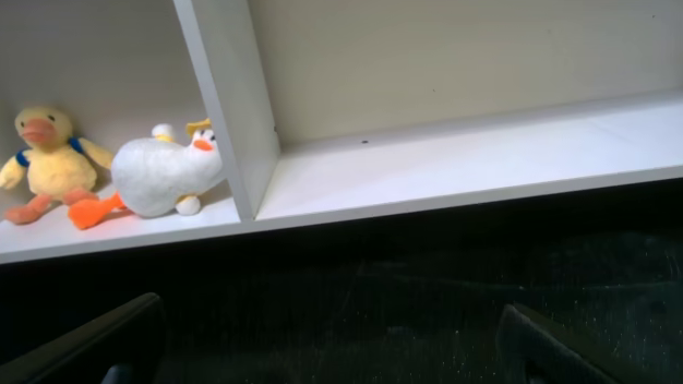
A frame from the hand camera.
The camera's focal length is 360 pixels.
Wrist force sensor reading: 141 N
Question: What distance is the divider @ [235, 104] from the camera at?
Answer: 30.6 centimetres.

Question: From this vantage point, how far off is point [219, 162]?
Answer: Somewhere near 33.3 centimetres.

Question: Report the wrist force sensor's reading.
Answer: 141 N.

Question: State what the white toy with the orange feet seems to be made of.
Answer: Soft plush fabric.

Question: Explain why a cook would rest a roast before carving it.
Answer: Resting lets the juices settle back into the meat so that fewer run out when it's cut.

Question: How far is the yellow duck @ [44, 158] from me, looking through this camera?
Answer: The depth is 39.1 centimetres.

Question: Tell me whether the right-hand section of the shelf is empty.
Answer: Yes, it's empty.

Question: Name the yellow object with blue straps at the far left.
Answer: A toy duck.

